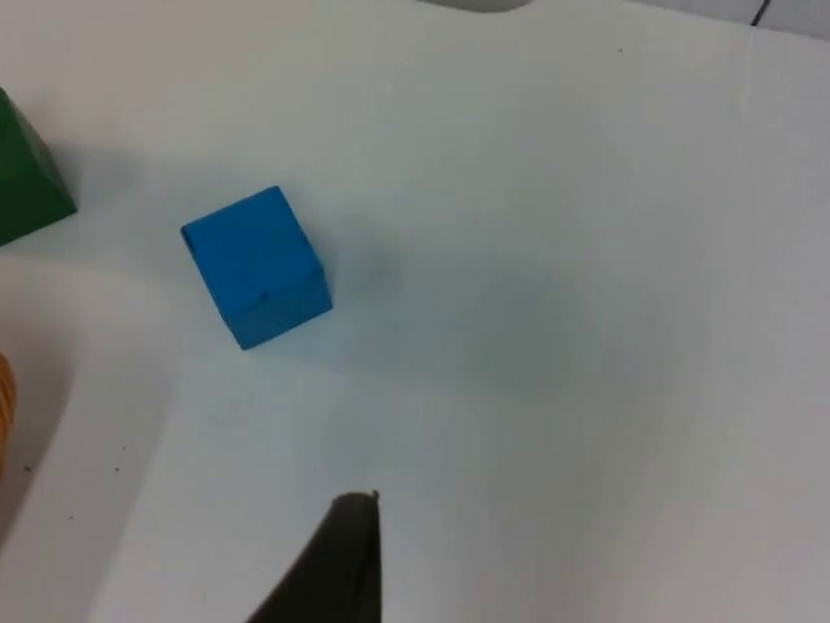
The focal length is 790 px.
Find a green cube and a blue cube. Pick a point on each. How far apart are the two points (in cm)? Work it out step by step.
Green cube: at (35, 200), depth ≈ 38.2 cm
Blue cube: at (261, 269), depth ≈ 34.8 cm
Difference across the image ≈ 11.9 cm
Depth difference = 38.2 − 34.8 = 3.4 cm
Straight-line distance = √(difference across the image² + depth difference²) = √(11.9² + 3.4²) = 12.4 cm
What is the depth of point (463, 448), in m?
0.38
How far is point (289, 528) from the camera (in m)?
0.36
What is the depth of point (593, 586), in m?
0.36
